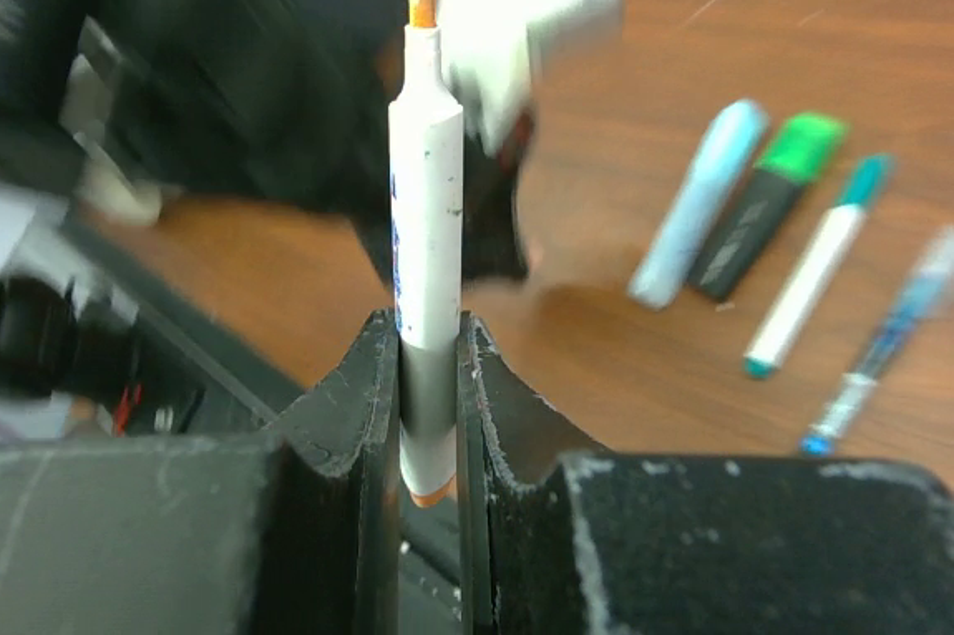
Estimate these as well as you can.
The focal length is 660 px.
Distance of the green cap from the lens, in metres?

0.325 m.

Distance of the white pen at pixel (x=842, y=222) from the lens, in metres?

0.312 m.

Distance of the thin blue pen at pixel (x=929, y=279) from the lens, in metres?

0.288 m.

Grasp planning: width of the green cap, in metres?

Looks like 0.028 m.

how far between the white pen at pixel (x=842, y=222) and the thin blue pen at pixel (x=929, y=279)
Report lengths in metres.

About 0.043 m, straight-line.

